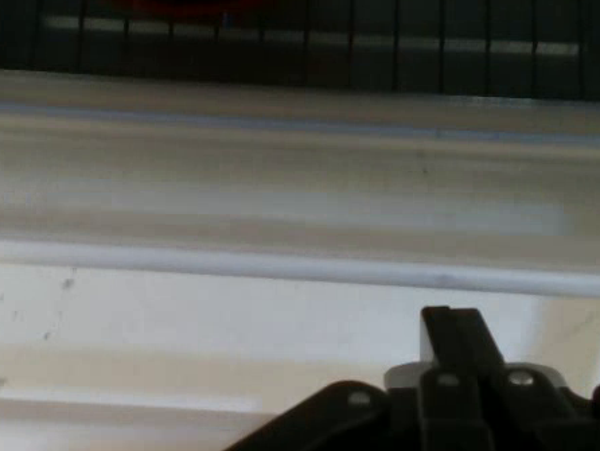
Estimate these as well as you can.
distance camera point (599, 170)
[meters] ~0.421m.
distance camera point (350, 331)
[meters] ~0.418m.
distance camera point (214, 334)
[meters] ~0.418m.
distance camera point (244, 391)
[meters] ~0.410m.
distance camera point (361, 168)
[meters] ~0.432m.
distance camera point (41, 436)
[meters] ~0.404m.
